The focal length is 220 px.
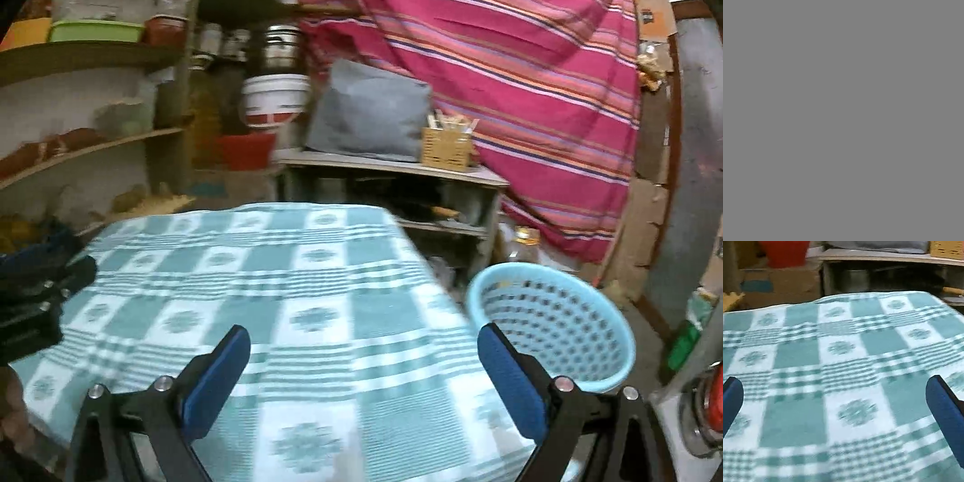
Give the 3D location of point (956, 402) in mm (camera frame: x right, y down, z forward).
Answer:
(49, 20, 88)

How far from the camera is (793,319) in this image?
49.4cm

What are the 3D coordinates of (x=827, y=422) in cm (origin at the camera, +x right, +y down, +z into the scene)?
(-1.9, 7.4, 26.2)

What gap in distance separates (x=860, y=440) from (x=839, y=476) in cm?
5.1

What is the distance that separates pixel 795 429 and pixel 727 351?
23.5 cm

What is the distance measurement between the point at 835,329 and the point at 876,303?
167 millimetres

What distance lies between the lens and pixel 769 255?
31.69 inches

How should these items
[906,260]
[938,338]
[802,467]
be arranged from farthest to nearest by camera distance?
1. [906,260]
2. [938,338]
3. [802,467]

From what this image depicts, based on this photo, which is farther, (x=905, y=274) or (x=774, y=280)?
(x=905, y=274)

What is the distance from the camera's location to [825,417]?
26.8 cm

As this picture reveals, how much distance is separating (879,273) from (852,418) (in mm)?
1023

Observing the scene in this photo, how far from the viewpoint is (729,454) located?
215 millimetres

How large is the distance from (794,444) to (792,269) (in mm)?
711

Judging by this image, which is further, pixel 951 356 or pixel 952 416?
pixel 951 356

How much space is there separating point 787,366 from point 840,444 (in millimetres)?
168

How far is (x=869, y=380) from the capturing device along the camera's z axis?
321 mm

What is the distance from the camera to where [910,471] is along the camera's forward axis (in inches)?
7.90

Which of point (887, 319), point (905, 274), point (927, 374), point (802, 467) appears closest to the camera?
point (802, 467)

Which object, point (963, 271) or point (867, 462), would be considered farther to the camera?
point (963, 271)

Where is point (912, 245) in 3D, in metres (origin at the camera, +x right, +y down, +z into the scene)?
(0.307, -0.481, 0.831)

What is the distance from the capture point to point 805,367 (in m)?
0.351

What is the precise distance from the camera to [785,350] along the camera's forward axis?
0.391 meters

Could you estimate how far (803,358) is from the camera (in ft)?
1.211
